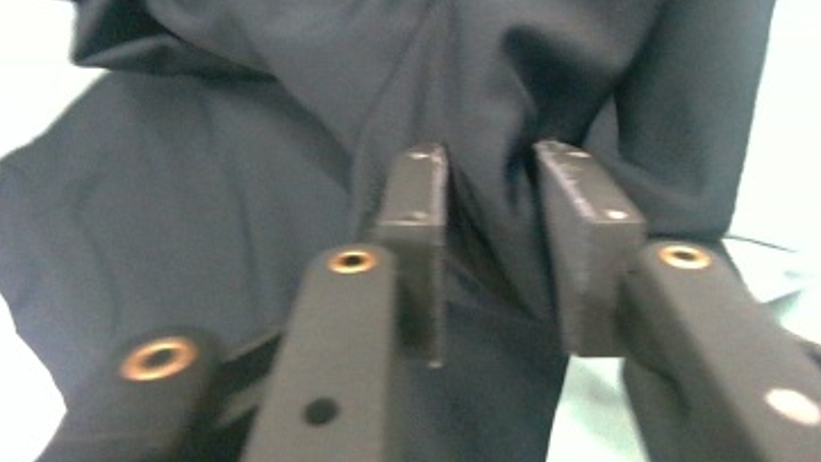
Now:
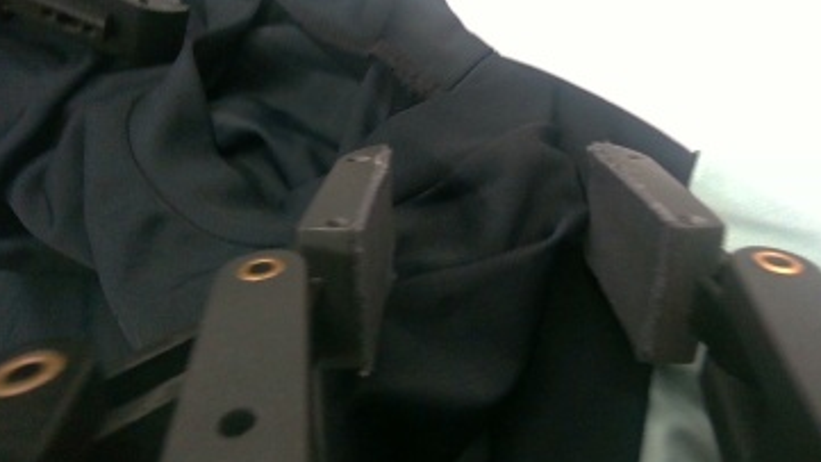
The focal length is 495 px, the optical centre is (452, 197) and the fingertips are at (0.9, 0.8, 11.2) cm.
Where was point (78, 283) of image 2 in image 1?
[193, 82]
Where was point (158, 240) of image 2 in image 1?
out of view
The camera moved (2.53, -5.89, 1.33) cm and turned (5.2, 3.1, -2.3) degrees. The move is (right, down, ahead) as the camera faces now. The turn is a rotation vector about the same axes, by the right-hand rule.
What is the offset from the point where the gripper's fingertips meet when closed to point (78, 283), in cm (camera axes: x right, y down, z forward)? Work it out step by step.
In image 1: (193, 82)
Lens distortion: small
Corrected for the turn = (193, 82) rotated by (-5.2, -3.1, 2.3) degrees = (167, 115)
Shift in y = 115 - 283 = -168 px
Pixels from centre = 115 - 197 = -82 px
Depth = (focal length * move down - pixels from centre * move ahead) / shift = (495 * (-5.89) - (-82) * 1.33) / (-168) = (-2915.55 - (-109.06)) / (-168) = -2806.49 / (-168) = 16.7 cm
Right of the camera: about -12.8 cm
Down from the camera: about 2.9 cm
Offset = (right, down, depth) - fingertips = (-12.8, 2.9, 16.7) - (0.9, 0.8, 11.2) = (-13.7, 2.1, 5.5) cm
Between the fingers? no
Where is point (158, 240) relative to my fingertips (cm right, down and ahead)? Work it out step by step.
In image 1: out of view, so can't triangulate
Depth by eye: about 13.8 cm
Right of the camera = (x - centre x) * depth / focal length = (158 - 452) * 13.8 / 495 = -8.2 cm
Down from the camera = (y - centre y) * depth / focal length = (240 - 197) * 13.8 / 495 = 1.2 cm
Offset = (right, down, depth) - fingertips = (-8.2, 1.2, 13.8) - (0.9, 0.8, 11.2) = (-9.1, 0.4, 2.6) cm
Between the fingers? no
